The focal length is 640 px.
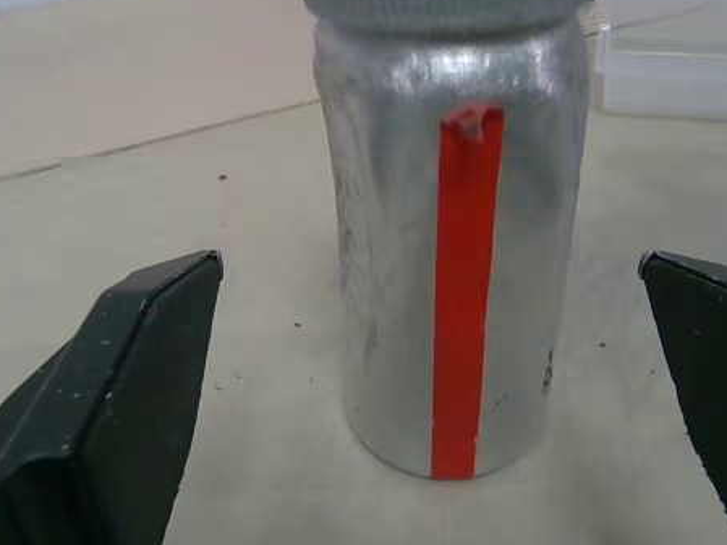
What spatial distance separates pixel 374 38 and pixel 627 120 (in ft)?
0.683

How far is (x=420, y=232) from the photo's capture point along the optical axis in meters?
0.099

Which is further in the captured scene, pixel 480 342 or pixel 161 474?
pixel 480 342

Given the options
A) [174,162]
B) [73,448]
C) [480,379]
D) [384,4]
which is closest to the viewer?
[73,448]

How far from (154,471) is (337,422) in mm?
73

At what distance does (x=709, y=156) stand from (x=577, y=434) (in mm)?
148

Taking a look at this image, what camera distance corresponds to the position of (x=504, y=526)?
0.121 m

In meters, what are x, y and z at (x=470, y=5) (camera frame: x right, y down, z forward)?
(0.014, -0.035, 0.081)

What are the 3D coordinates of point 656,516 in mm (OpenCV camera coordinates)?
(54, 45, 119)

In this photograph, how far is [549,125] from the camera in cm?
9.2

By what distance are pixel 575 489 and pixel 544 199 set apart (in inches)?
2.39

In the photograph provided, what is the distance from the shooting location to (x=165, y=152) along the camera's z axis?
0.265 metres

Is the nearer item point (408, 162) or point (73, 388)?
point (73, 388)

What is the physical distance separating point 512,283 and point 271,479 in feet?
0.217

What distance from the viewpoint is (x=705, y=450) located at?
0.087 meters

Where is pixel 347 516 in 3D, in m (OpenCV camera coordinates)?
(-0.003, 0.048, 0.127)

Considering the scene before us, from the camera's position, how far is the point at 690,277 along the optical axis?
0.088m

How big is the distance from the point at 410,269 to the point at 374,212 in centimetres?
1.1

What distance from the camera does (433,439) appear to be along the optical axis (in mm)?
126

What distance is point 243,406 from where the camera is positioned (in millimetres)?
149

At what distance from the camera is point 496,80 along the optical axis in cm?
8.6

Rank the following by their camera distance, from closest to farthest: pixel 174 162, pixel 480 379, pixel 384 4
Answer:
pixel 384 4
pixel 480 379
pixel 174 162
